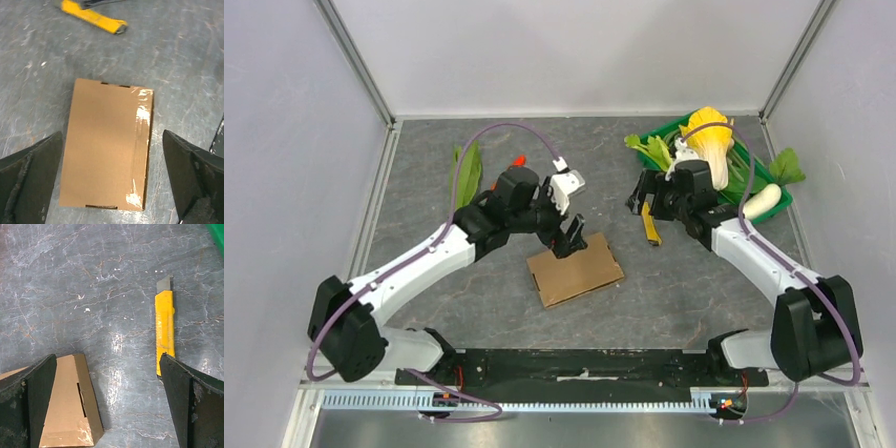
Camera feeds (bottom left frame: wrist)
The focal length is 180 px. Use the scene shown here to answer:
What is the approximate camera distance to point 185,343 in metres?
0.239

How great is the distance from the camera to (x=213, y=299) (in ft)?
0.742

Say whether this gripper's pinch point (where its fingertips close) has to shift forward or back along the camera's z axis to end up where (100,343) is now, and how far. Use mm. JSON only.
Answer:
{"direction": "forward", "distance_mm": 136}

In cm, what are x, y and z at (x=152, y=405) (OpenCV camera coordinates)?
(5.8, 9.9, 25.7)

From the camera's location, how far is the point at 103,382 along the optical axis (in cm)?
28.5

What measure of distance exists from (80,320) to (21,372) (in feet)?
0.643

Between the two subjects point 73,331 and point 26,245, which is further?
point 26,245

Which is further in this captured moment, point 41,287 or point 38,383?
point 41,287

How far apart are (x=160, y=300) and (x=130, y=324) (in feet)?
0.179

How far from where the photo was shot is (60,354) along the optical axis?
1.027ft

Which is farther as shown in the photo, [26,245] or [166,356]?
[26,245]

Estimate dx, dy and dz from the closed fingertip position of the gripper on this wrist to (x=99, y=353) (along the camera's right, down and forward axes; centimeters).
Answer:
(-1.7, 0.9, 13.7)

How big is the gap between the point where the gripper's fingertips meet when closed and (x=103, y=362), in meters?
0.137

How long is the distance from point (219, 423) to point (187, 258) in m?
0.221

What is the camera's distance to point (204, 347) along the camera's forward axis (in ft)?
0.758

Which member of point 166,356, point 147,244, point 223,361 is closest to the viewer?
point 166,356

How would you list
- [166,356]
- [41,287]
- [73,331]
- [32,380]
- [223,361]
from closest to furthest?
[32,380]
[166,356]
[223,361]
[73,331]
[41,287]

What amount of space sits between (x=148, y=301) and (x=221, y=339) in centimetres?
10.5

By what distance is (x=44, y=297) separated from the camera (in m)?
0.322

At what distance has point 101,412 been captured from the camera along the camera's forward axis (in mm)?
287

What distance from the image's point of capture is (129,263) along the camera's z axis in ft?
0.868

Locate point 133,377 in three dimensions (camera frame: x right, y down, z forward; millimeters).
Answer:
(31, 61, 267)

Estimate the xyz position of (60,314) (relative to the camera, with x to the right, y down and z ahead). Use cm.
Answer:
(-8.8, -3.7, 31.1)

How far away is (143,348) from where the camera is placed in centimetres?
26.0

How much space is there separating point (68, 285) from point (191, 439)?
27.6 centimetres

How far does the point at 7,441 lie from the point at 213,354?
9.02 inches

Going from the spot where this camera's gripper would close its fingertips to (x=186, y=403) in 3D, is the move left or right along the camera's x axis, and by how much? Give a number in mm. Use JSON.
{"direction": "right", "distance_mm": 44}
